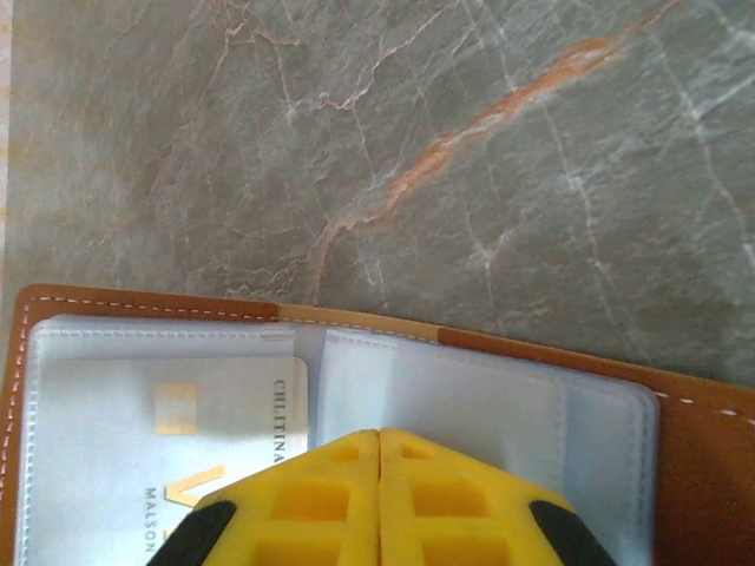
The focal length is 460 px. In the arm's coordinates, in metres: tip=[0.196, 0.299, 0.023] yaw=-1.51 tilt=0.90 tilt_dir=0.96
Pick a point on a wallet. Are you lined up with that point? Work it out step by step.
Wallet: at (148, 400)
Spot straight below the gripper: (415, 442)
Error right in the picture ≈ -0.035 m
Error up in the picture ≈ 0.010 m
Picture right, in the arm's axes = (cos(yaw), sin(yaw)) = (cos(-1.51), sin(-1.51)) = (0.061, -0.998)
Picture up, in the arm's axes = (-sin(yaw), cos(yaw)) = (0.998, 0.061)
Move = error right × picture right + error up × picture up = -0.035 × (0.061, -0.998) + 0.010 × (0.998, 0.061) = (0.008, 0.036) m
Goal = tip + move = (0.196, 0.299) + (0.008, 0.036) = (0.204, 0.335) m
Distance to move = √(0.008² + 0.036²) = 0.037 m
Lined up (within 0.02 m)? 0.037 ≥ 0.02, so no
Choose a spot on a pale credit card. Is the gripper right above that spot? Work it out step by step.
Pale credit card: at (130, 439)
Spot straight below the gripper: (415, 442)
Error right in the picture ≈ -0.038 m
Error up in the picture ≈ 0.002 m
Picture right, in the arm's axes = (cos(yaw), sin(yaw)) = (cos(-1.51), sin(-1.51)) = (0.061, -0.998)
Picture up, in the arm's axes = (-sin(yaw), cos(yaw)) = (0.998, 0.061)
Move = error right × picture right + error up × picture up = -0.038 × (0.061, -0.998) + 0.002 × (0.998, 0.061) = (0.000, 0.038) m
Goal = tip + move = (0.196, 0.299) + (0.000, 0.038) = (0.196, 0.337) m
Distance to move = √(0.000² + 0.038²) = 0.038 m
Lined up (within 0.02 m)? 0.038 ≥ 0.02, so no
